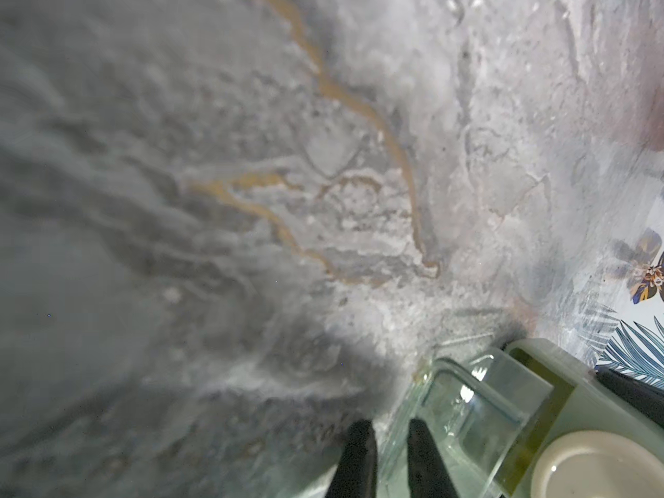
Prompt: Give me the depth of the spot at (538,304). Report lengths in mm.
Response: Roughly 160 mm.

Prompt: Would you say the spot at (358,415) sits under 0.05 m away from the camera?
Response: No.

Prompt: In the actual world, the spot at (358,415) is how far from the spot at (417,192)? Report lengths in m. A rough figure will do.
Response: Roughly 0.06 m.

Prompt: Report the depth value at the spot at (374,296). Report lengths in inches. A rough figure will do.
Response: Roughly 3 in.

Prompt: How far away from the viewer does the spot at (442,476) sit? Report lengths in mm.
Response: Roughly 74 mm.

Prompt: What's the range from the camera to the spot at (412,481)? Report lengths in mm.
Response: Roughly 78 mm.

